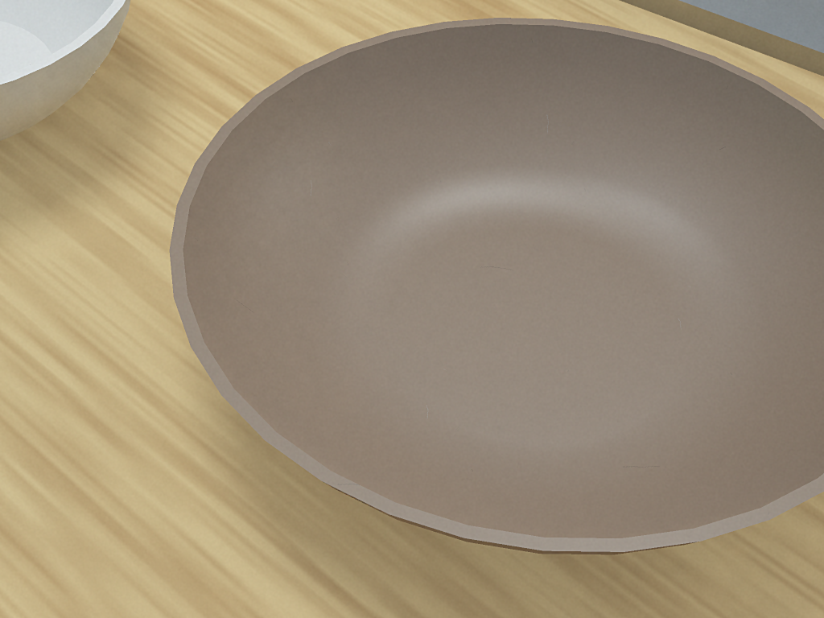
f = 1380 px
Operator: How far into the scene is the surface at x=336, y=209, counting from the camera? In cm, please.
Robot: about 35.4cm
Operator: Please give distance of the surface at x=224, y=480 from the bowl at x=521, y=283. In cm, please.
Robot: about 9.2cm
Operator: quick q: the surface at x=698, y=342 under 50cm from the cam?
Robot: yes
Operator: From the camera's point of view, how much farther is the surface at x=404, y=154 than the surface at x=224, y=480? In cm, please.
Robot: about 5.9cm
Operator: how far is the surface at x=404, y=154 from the surface at x=661, y=195 in real life
In cm, please.
Robot: about 6.9cm
Operator: How far are the surface at x=698, y=342 and the surface at x=451, y=195 from each other? In cm, please.
Robot: about 7.7cm
Operator: Say the depth of the bowl at x=521, y=283. In cm, please.
Robot: about 34.8cm
